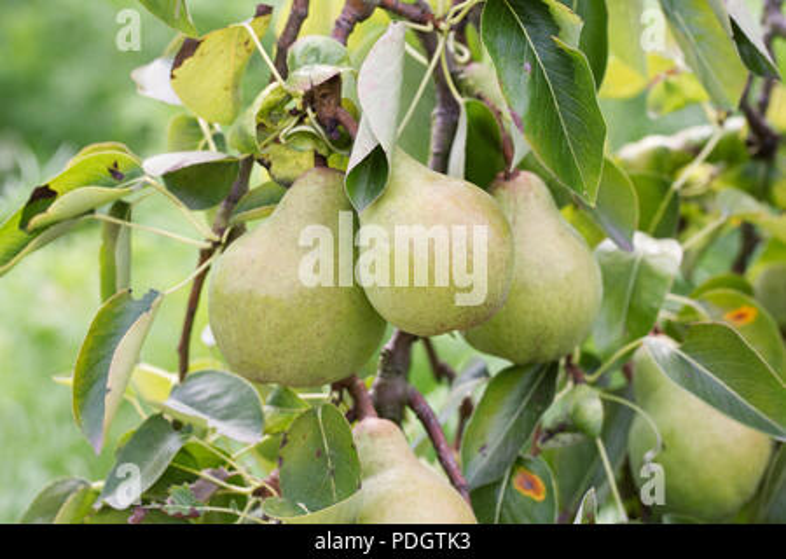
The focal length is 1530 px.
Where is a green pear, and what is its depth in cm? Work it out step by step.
Position in the image: (289, 304)
Edge pixels: (289, 385), (303, 175)
Size in pixels = √((303 - 289)² + (385 - 175)²) = 210 px
Real size ≈ 9.2 cm
Depth = focal length × real size / size in pixels = 1530 × 9.2 / 210 = 67.0 cm
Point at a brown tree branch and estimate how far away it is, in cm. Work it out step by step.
Position in the image: (206, 257)
Edge pixels: (180, 379), (247, 158)
Size in pixels = √((247 - 180)² + (379 - 158)²) = 231 px
Real size ≈ 11.6 cm
Depth = focal length × real size / size in pixels = 1530 × 11.6 / 231 = 76.8 cm
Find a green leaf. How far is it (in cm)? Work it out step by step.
Position in the image: (376, 117)
Edge pixels: (360, 210), (393, 23)
Size in pixels = √((393 - 360)² + (210 - 23)²) = 190 px
Real size ≈ 8.1 cm
Depth = focal length × real size / size in pixels = 1530 × 8.1 / 190 = 65.2 cm
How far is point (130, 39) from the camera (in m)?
0.777
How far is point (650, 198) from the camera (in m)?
0.969
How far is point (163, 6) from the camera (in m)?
0.664
